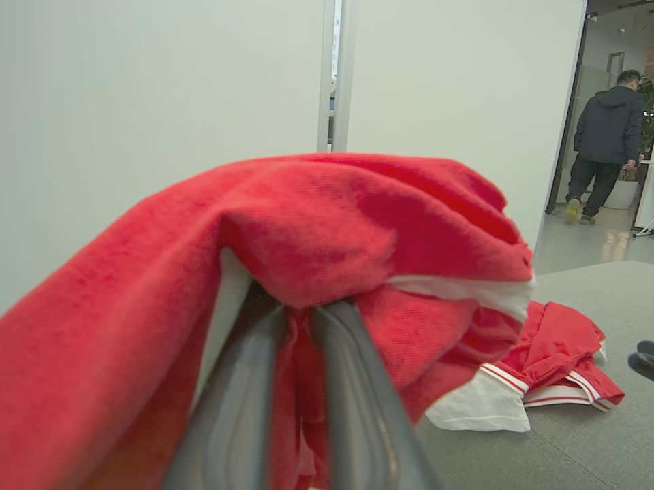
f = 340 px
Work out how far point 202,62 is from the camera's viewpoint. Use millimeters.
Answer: 624 mm
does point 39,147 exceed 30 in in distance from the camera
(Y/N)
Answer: N
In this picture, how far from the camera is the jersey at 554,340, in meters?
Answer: 0.493 m
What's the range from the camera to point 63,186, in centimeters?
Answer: 55.9 cm
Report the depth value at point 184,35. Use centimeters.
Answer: 59.3 cm
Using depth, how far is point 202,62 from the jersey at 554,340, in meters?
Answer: 0.760 m
